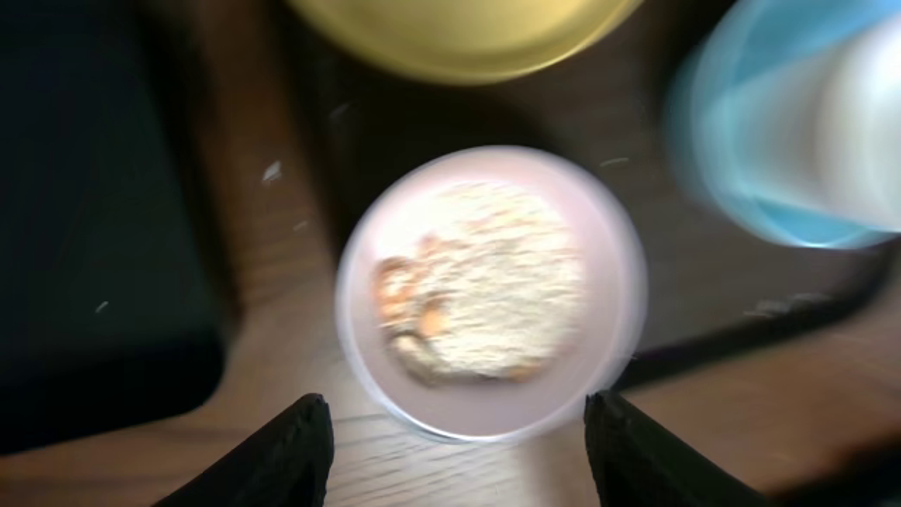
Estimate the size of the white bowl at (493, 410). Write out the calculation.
Physical size ~ 12.3 cm
Edges: (491, 147), (491, 440)
Size in pixels = 440 - 147 = 293 px
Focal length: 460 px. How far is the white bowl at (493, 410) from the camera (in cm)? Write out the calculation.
Distance from the camera = focal length * physical size / size in pixels = 460 * 12.3 / 293 = 19.3 cm
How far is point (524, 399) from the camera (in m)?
0.209
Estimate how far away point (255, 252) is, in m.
0.213
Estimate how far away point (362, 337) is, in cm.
18.9
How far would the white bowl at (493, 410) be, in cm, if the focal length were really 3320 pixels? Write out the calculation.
Distance from the camera = focal length * physical size / size in pixels = 3320 * 12.3 / 293 = 139.4 cm
